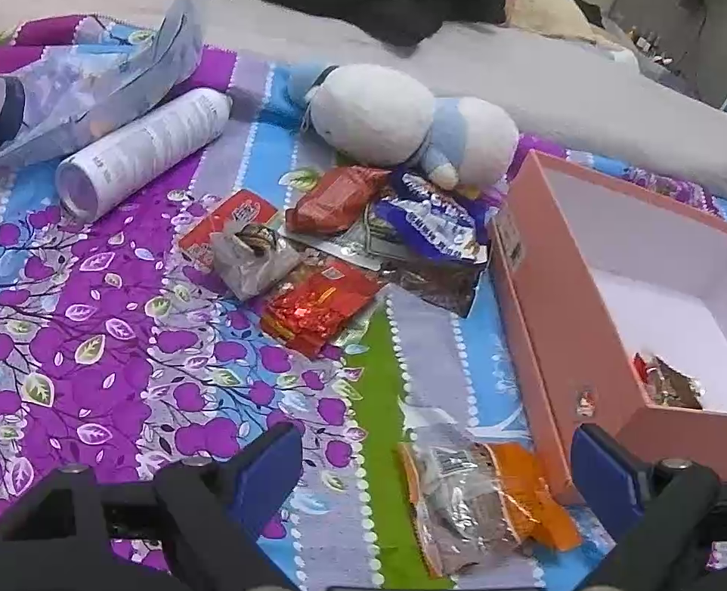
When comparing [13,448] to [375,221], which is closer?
[13,448]

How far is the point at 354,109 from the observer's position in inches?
21.56

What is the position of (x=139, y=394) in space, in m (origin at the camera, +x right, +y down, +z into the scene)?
(-0.145, 0.062, 0.341)

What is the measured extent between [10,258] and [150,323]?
125 mm

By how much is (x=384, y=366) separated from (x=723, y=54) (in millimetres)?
2172

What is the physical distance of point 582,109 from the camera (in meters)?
0.816

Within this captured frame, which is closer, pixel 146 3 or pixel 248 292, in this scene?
pixel 248 292

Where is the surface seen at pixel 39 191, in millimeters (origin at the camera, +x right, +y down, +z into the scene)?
(-284, -89, 430)

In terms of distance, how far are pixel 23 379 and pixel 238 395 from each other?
0.147 m

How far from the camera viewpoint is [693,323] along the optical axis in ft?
1.971

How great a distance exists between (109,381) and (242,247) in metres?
0.149

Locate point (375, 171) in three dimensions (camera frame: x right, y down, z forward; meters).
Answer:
(0.010, -0.123, 0.554)

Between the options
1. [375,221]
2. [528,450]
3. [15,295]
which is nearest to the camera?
[15,295]

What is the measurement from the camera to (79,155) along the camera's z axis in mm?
417

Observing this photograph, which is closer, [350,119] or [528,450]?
[528,450]

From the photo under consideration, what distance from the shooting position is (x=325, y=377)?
403 mm

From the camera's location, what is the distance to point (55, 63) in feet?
1.614

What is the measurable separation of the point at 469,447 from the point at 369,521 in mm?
86

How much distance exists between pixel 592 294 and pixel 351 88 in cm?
32.7

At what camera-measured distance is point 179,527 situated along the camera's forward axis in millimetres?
77

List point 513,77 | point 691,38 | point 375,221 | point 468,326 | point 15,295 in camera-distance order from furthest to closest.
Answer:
point 691,38 → point 513,77 → point 375,221 → point 468,326 → point 15,295

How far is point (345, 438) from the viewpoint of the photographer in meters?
0.363

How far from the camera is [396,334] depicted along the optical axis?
17.83 inches
